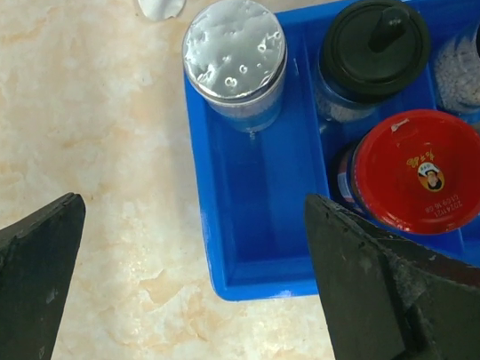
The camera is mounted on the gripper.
(1) fingertips—the red-lidded jar at (417, 169) distance? Reply in plain English.
Solution: Close to 5.0 inches.
